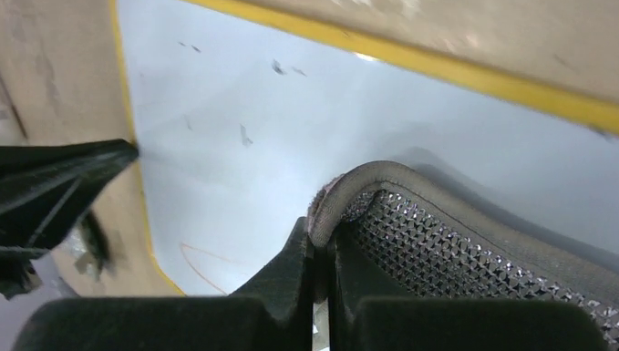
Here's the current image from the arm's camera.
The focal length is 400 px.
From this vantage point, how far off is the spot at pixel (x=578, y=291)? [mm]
95 millimetres

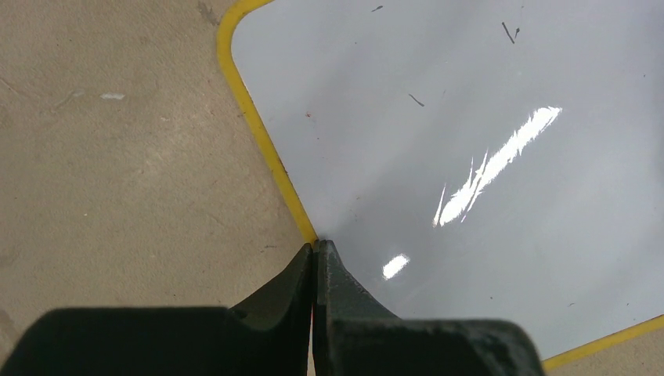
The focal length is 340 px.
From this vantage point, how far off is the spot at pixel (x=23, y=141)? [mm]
144 millimetres

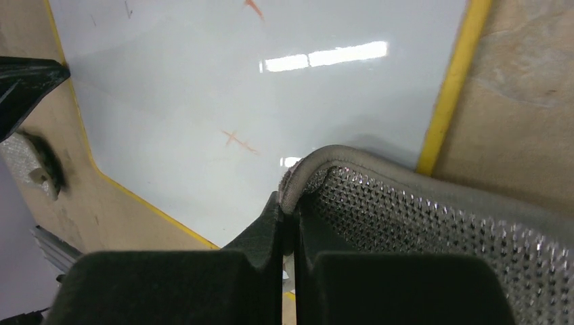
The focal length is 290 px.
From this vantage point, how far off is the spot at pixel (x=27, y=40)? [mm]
281 millimetres

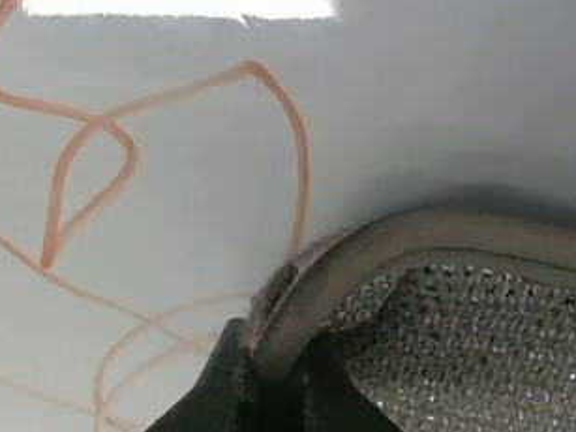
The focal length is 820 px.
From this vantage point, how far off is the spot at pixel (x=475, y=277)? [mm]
115 millimetres

